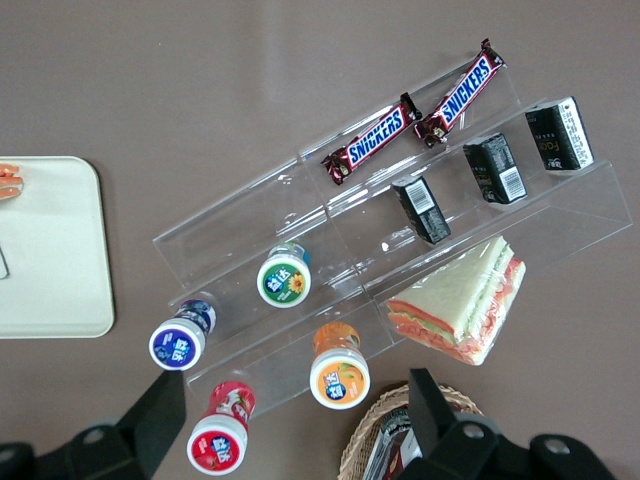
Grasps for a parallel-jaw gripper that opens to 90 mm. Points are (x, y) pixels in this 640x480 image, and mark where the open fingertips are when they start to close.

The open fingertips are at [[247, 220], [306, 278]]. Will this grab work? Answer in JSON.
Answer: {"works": false, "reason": "finger_hits_object"}

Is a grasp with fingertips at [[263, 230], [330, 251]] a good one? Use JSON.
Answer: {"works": false, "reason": "slips"}

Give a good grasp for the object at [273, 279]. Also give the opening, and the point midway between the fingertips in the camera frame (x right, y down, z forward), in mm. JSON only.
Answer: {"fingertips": [[253, 263], [319, 284]], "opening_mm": 75, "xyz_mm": [-42, 37, 425]}

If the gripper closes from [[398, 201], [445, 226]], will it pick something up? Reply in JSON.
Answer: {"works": false, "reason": "finger_hits_object"}

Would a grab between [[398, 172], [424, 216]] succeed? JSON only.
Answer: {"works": false, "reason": "finger_hits_object"}

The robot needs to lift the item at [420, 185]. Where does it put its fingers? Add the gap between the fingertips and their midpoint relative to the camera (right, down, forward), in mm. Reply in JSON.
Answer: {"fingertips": [[403, 228], [442, 203]], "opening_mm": 52, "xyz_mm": [112, -28, 441]}

